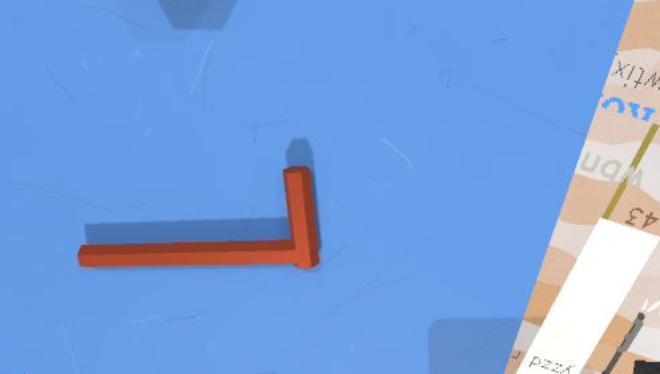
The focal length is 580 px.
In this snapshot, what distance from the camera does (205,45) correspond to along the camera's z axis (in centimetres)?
17.4

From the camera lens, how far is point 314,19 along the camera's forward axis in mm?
168

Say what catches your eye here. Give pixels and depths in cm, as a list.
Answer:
- hex key [226,250]: 18.7 cm

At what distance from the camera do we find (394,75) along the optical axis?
17.0cm

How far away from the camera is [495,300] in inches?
7.41

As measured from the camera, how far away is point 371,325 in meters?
0.197

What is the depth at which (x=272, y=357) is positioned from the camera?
20.7 cm

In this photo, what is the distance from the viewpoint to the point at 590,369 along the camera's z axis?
192 mm

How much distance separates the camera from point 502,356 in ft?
0.638
